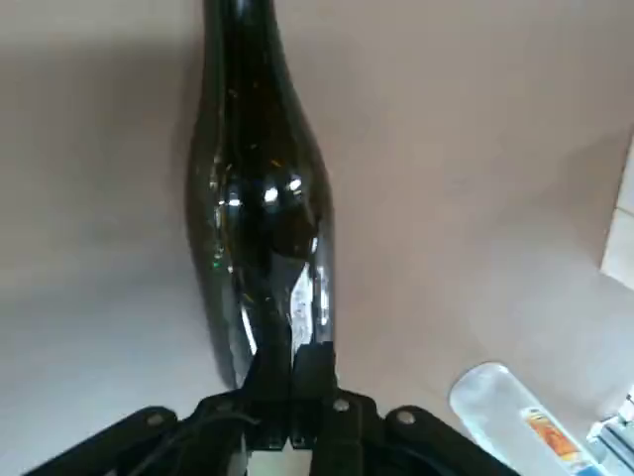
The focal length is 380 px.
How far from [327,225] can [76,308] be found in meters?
0.178

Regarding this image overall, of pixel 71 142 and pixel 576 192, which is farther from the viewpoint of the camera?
pixel 576 192

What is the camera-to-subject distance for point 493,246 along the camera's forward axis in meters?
0.380

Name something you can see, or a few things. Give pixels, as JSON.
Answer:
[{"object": "dark glass", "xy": [261, 228]}]

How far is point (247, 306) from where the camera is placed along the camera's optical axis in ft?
0.680

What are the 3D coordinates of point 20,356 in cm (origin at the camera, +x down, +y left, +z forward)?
(7.7, 20.1, 25.4)

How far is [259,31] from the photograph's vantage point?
0.566 feet

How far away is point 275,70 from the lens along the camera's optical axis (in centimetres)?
18.1

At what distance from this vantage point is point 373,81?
0.250m

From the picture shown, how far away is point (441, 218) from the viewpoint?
1.097 feet

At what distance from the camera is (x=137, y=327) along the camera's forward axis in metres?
0.276

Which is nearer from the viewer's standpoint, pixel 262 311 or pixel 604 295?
pixel 262 311

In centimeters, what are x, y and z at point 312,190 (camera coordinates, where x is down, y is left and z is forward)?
(-2.7, 0.4, 20.0)

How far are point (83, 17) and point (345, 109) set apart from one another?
14.9cm

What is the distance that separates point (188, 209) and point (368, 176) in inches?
5.38

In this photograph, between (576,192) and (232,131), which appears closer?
(232,131)

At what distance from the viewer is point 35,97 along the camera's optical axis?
19.0 cm
